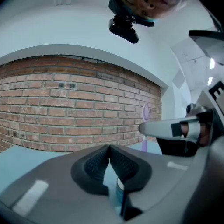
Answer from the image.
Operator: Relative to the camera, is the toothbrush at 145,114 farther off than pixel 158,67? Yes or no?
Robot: no
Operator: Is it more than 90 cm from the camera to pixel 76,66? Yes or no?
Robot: no
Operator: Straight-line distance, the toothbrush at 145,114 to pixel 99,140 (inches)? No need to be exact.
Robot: approximately 15 in
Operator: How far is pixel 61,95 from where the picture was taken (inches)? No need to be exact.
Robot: approximately 13 in
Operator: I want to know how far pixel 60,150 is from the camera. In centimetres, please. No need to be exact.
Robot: approximately 31 cm
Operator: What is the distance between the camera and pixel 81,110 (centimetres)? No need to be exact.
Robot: approximately 39 cm
